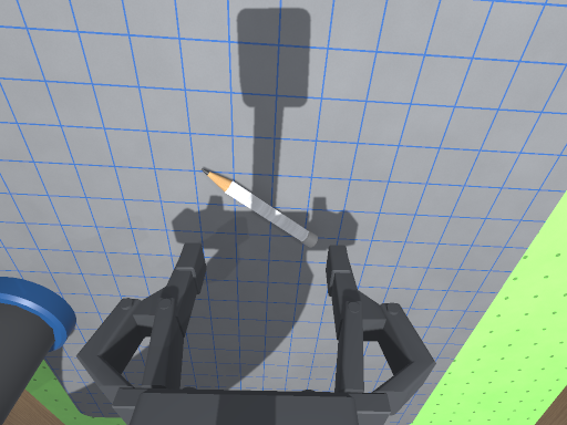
Measured along the approach axis, the fingertips are short of the pencil by 7 cm.
With respect to the gripper tips, the lateral displacement of pixel (230, 247) is 3 cm left.
Compared with the jaws, pixel (172, 166) is off to the left.
To line the gripper up with pixel (515, 64), it needs to move 14 cm right.
In the gripper's forward direction, the gap from the tips to pixel (515, 64) measures 8 cm.
The approach depth from the fingertips to pixel (230, 247) is about 7 cm.
